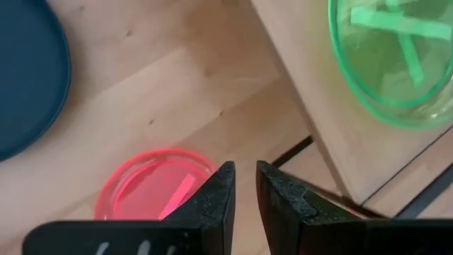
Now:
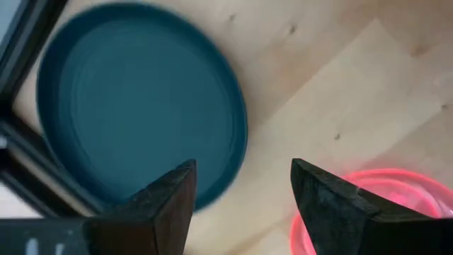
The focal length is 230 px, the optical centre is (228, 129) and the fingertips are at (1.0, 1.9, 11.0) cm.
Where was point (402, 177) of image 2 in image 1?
[198, 159]
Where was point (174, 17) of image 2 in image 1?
out of view
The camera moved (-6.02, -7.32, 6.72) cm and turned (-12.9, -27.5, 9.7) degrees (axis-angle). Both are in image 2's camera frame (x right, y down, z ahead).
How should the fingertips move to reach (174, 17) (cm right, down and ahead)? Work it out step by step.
Match in image 1: out of view, so can't triangulate
Depth by eye ≈ 17.7 cm
Right of the camera = (x − centre x) × depth / focal length = (174 − 228) × 17.7 / 230 = -4.2 cm
Down from the camera = (y − centre y) × depth / focal length = (17 − 129) × 17.7 / 230 = -8.6 cm
Offset = (right, down, depth) − fingertips = (-4.2, -8.6, 17.7) − (1.0, 1.9, 11.0) = (-5.2, -10.5, 6.7) cm
Would the fingertips close on that exact spot? no
